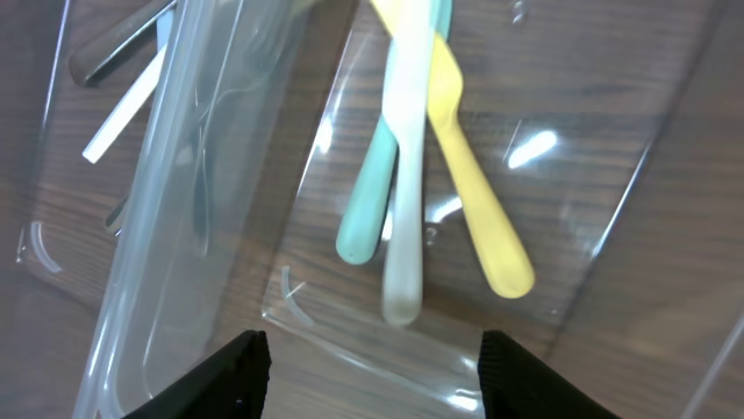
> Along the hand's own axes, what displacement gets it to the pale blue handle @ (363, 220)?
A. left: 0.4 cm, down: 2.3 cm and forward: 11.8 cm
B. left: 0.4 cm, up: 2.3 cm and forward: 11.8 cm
A
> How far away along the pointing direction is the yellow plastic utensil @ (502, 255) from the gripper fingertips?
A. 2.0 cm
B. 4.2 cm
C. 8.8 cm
C
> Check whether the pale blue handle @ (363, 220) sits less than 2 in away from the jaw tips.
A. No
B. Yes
A
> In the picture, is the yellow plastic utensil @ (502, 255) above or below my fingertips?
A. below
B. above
B
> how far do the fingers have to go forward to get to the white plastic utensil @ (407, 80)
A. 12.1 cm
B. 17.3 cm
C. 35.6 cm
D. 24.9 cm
A
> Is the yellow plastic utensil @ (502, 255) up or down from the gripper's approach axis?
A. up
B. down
B
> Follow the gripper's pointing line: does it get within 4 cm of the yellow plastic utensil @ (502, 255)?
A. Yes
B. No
B
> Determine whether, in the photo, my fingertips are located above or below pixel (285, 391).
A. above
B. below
A
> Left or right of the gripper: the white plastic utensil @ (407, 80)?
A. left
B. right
B
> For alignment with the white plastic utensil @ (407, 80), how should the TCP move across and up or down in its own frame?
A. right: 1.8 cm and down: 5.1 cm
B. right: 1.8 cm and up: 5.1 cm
B
